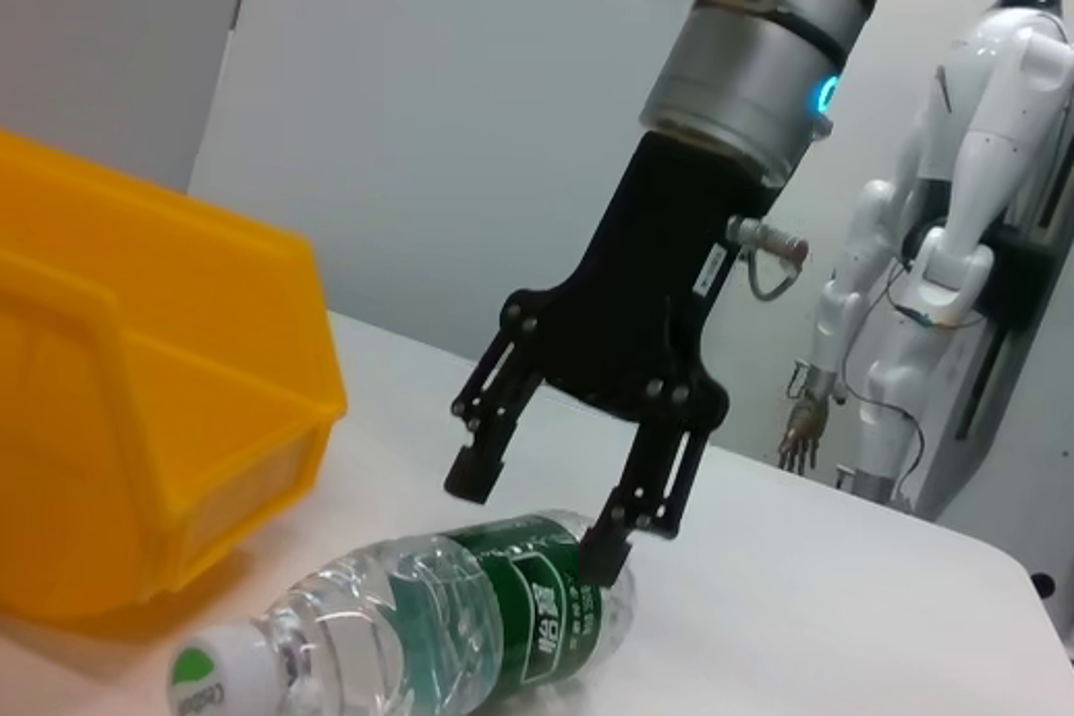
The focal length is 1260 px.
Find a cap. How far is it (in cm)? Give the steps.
Location: (224, 683)
Edge pixels: (168, 699), (278, 672)
Size in the image = √((278 - 168)² + (699 - 672)²) = 113 px
Physical size ≈ 3.1 cm
Distance from the camera = focal length × physical size / size in the image = 1260 × 3.1 / 113 = 34.6 cm
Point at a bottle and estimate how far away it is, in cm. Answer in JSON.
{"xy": [413, 631], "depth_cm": 39.1}
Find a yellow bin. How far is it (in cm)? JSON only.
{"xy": [179, 441], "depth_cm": 51.9}
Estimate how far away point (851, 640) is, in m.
0.595
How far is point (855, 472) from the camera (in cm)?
192.8
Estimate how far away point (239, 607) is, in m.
0.465
